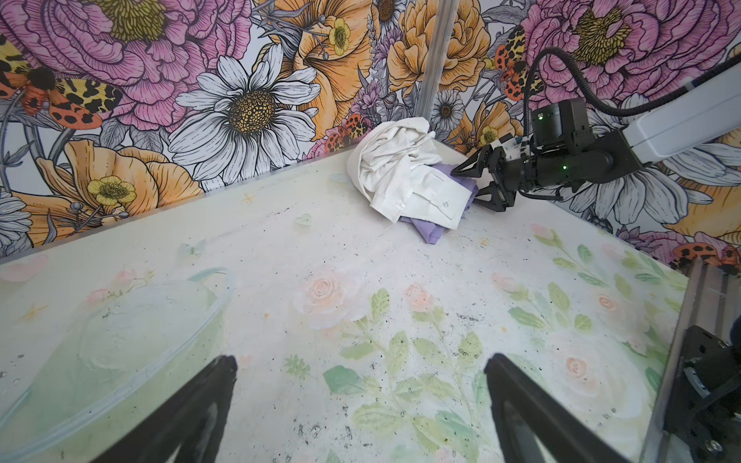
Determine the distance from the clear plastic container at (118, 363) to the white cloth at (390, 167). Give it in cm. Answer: roughly 49.0 cm
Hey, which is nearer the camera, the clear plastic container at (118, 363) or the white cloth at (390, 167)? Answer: the clear plastic container
